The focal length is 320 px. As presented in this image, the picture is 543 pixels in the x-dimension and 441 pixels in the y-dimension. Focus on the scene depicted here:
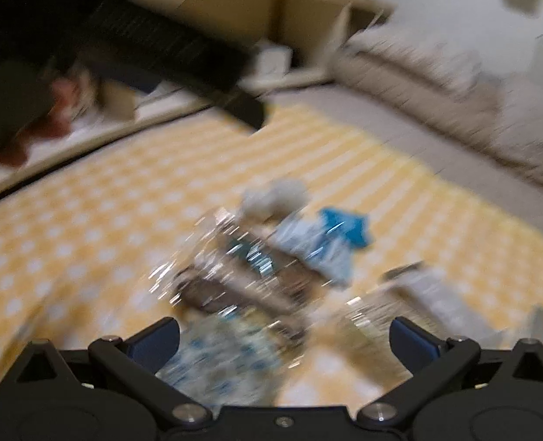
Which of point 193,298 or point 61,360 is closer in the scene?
point 61,360

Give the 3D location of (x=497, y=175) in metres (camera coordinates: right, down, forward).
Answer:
(0.522, -0.113, 0.616)

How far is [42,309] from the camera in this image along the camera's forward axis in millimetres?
242

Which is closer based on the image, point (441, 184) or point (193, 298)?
point (193, 298)

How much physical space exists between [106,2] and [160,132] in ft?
1.678

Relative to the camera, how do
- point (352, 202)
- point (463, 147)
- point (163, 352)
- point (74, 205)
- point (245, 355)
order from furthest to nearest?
point (463, 147), point (352, 202), point (74, 205), point (245, 355), point (163, 352)

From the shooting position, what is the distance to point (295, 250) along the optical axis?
1.107 feet

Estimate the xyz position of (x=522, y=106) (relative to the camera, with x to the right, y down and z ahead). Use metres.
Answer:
(0.676, -0.326, 0.647)

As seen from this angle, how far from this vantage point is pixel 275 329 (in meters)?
0.268

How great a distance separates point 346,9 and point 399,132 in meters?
0.464

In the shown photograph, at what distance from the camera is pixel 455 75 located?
738 mm

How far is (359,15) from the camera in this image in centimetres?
91.8

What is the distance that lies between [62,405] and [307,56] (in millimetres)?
1103

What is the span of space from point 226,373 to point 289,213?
223mm

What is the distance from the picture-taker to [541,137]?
0.589m

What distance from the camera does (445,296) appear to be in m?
0.300

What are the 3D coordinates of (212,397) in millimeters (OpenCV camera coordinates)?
(-39, 113, 184)

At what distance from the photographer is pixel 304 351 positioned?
10.45 inches

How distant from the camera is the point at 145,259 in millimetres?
317

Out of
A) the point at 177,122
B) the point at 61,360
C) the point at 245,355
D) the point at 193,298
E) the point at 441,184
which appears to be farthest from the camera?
the point at 177,122

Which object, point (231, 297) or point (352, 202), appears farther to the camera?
point (352, 202)

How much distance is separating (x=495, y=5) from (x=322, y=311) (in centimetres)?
119.9

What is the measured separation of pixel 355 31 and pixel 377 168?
26.05 inches
